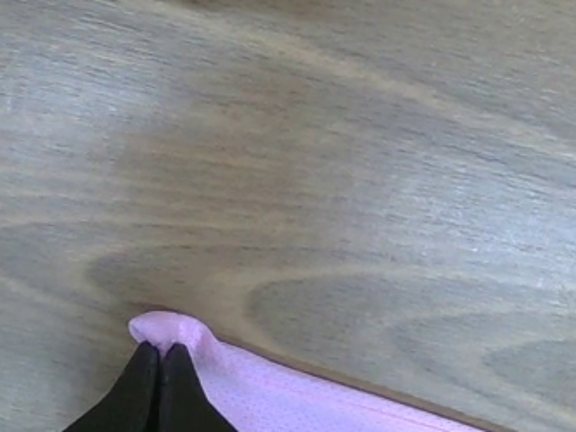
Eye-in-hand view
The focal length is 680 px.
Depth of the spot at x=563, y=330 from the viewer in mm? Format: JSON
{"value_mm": 162}
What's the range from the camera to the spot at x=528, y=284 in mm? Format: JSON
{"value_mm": 160}
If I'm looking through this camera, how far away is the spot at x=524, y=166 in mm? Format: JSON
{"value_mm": 157}
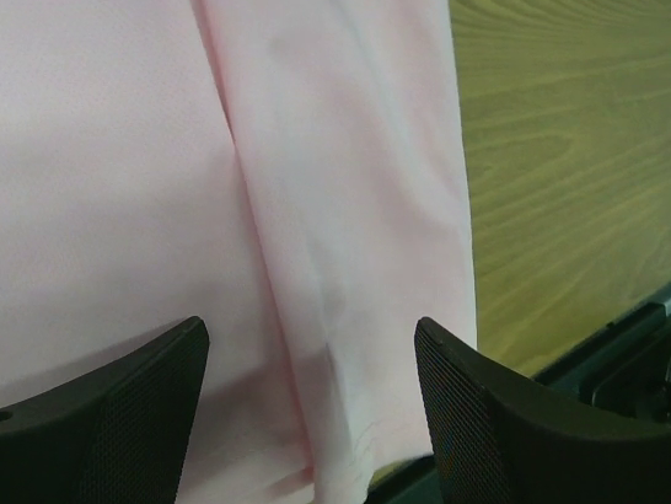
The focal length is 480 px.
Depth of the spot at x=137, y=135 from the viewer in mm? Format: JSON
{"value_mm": 138}
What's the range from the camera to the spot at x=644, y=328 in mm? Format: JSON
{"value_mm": 310}
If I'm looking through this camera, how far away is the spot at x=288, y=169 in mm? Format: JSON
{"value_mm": 161}
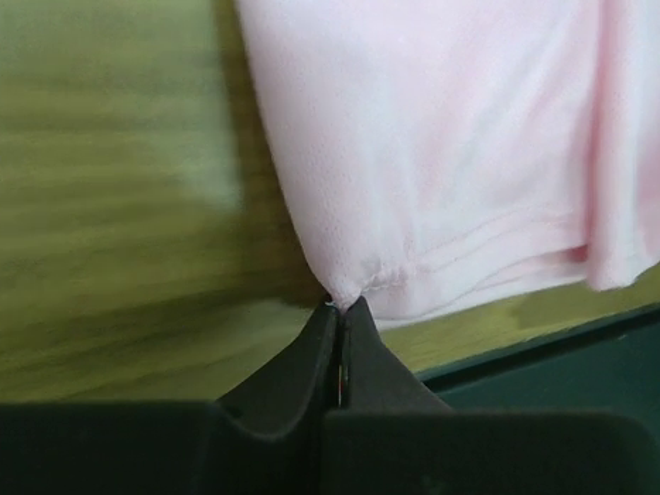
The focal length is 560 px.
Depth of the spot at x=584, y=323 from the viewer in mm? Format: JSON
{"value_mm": 245}
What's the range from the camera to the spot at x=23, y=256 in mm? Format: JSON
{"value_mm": 132}
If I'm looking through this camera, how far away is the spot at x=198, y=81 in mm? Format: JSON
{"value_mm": 137}
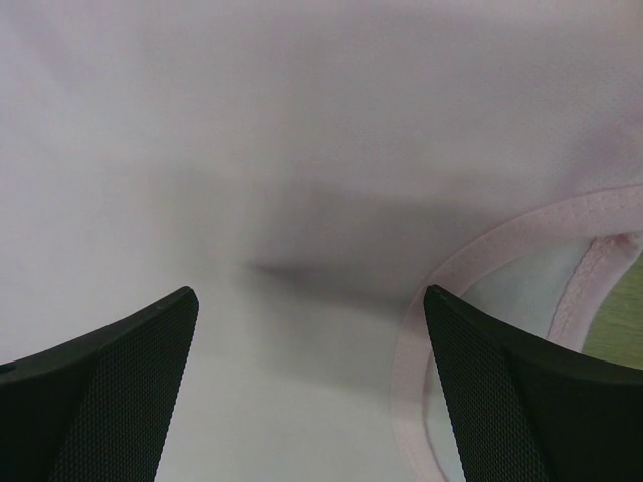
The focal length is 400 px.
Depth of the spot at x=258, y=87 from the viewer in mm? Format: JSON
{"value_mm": 144}
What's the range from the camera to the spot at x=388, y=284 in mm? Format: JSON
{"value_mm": 157}
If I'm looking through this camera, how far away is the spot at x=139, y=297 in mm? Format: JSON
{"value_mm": 193}
